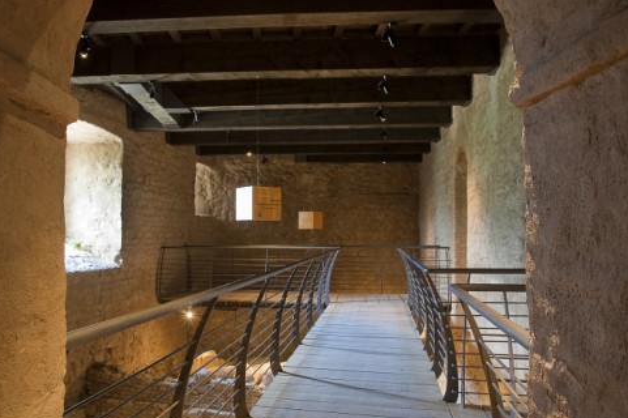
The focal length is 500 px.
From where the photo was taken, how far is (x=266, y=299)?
757 centimetres

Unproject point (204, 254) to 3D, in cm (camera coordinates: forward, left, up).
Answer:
(982, 221, -90)

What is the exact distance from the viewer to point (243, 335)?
9.06 ft

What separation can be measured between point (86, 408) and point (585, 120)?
6553mm

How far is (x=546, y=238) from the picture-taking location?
1236 millimetres

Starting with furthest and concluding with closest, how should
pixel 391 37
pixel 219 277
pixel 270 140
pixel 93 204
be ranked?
pixel 219 277 → pixel 270 140 → pixel 93 204 → pixel 391 37

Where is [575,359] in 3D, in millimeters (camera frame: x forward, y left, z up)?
(1106, -537, -316)

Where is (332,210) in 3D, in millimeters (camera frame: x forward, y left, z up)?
(11645, -383, -54)

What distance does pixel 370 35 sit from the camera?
4826 millimetres

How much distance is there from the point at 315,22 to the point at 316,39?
3.46 feet

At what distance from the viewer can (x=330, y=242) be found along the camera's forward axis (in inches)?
454

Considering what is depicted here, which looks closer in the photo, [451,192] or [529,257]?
[529,257]

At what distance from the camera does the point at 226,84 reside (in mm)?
6193

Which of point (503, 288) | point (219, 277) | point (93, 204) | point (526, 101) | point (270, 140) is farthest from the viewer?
point (219, 277)

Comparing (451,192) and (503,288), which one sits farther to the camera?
(451,192)

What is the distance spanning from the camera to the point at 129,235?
283 inches

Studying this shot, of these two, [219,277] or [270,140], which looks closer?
[270,140]

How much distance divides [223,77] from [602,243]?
4.41 metres

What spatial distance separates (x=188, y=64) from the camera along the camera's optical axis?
4752mm

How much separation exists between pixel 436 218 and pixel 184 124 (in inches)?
178

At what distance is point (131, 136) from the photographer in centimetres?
720

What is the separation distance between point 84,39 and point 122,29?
0.53 metres

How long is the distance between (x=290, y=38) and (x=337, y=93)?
1.17 m
